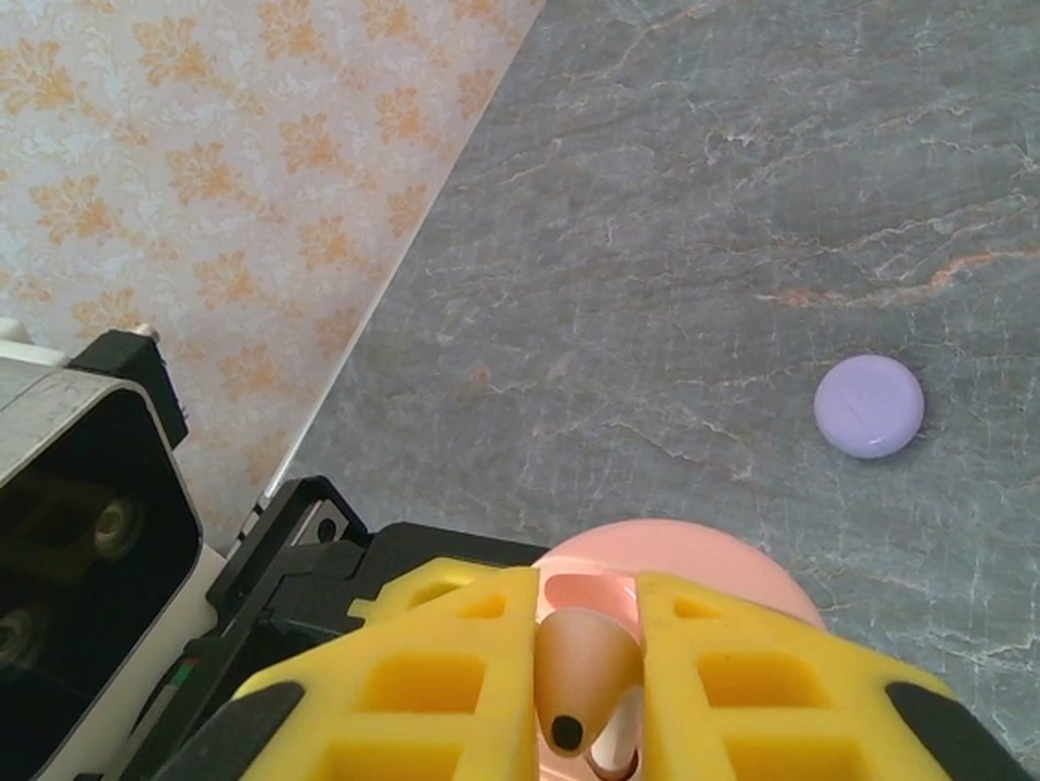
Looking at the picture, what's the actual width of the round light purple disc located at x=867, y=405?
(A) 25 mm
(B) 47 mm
B
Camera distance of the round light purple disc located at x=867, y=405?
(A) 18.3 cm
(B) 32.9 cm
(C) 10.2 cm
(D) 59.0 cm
B
